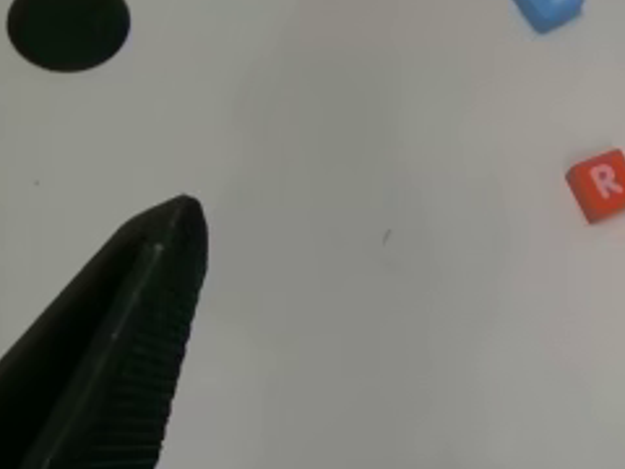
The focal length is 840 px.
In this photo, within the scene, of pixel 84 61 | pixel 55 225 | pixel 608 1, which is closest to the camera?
pixel 55 225

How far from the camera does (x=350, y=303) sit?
40.8cm

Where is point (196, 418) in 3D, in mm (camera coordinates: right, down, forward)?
(-50, 82, 387)

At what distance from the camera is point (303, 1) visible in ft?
1.52

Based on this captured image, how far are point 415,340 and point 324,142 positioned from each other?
0.11 metres

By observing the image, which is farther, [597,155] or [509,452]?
[597,155]

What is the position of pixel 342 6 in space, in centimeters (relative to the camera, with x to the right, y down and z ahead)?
(1.8, -12.4, 46.5)

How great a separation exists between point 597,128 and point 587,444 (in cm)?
17.2

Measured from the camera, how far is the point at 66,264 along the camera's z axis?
0.41m

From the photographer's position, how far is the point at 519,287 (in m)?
0.41

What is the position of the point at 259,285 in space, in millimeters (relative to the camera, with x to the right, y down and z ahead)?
(-23, 24, 410)

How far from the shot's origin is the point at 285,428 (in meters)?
0.39

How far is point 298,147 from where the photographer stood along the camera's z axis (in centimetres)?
43.5

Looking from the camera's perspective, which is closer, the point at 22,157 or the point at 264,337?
the point at 264,337

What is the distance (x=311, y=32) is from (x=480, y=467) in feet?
0.79

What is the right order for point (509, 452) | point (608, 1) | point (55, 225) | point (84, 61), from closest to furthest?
point (509, 452) < point (55, 225) < point (84, 61) < point (608, 1)

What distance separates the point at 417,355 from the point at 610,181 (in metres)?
0.14

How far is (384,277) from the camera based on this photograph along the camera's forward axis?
0.41 meters

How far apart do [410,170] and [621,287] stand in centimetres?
12.5

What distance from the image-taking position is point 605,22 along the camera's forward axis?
470 mm

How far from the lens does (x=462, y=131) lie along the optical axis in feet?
1.45

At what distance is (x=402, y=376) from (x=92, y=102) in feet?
0.67

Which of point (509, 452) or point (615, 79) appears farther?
point (615, 79)
